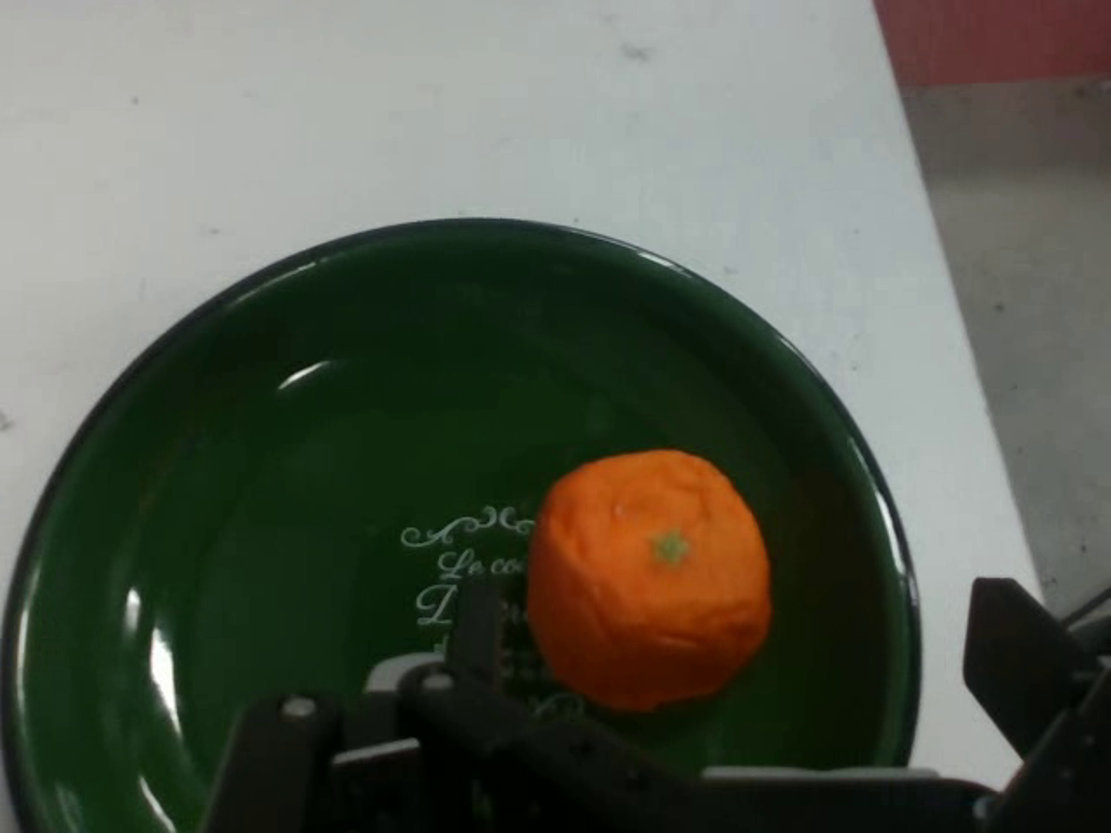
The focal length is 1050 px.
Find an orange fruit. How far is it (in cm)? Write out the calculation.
Position in the image: (651, 582)
Opposite edges: (650, 452), (650, 710)
Size in the image = 710 - 452 = 258 px
Actual size ≈ 6.3 cm
Depth = focal length · actual size / size in the image = 1050 · 6.3 / 258 = 25.6 cm
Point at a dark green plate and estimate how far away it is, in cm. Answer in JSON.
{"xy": [228, 523], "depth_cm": 28.9}
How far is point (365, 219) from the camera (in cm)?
34.2
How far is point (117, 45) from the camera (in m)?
0.373
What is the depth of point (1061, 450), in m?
1.037
